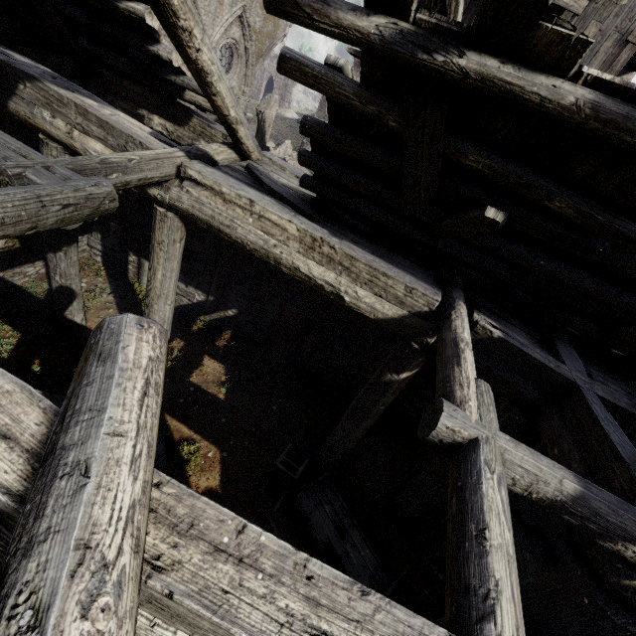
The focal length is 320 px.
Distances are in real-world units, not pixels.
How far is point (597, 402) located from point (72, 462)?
5539 mm

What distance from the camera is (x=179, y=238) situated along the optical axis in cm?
561

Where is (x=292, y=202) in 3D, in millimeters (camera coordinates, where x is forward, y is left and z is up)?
(5211, 415, 1897)

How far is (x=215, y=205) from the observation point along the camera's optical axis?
4.91 m

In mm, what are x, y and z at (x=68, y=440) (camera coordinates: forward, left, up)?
(1331, 1046, -514)

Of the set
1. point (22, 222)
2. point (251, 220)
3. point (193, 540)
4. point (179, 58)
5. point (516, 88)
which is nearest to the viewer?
point (193, 540)

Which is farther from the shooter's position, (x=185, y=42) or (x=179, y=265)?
(x=179, y=265)

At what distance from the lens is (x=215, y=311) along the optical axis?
978cm

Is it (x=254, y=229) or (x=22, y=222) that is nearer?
(x=22, y=222)

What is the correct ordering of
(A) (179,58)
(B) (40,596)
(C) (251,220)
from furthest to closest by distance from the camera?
(A) (179,58), (C) (251,220), (B) (40,596)

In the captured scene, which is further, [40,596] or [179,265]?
[179,265]

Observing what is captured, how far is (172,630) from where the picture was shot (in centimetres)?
154

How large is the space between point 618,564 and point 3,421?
4.82 m

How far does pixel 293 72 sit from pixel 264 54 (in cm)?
1936

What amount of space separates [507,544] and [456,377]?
4.96 ft

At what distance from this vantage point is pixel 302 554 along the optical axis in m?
1.62

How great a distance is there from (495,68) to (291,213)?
120 inches

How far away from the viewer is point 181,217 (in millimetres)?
5320

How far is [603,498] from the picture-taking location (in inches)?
105

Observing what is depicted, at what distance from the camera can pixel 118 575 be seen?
1067mm

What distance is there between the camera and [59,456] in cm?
129

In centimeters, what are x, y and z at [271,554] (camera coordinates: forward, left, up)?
(157, 23, -116)

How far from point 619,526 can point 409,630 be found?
7.53 ft
